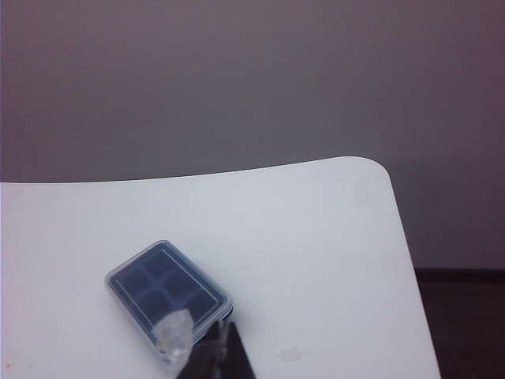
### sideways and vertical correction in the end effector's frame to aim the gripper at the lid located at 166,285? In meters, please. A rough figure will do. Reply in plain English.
In the end effector's frame, pointing the fingers straight at the lid located at 166,285 calls for a shift of 0.07m left and 0.15m down.

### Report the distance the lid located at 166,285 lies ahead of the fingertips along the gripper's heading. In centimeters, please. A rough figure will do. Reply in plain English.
The forward distance from the fingertips along the gripper's axis to the lid located at 166,285 is 16cm.

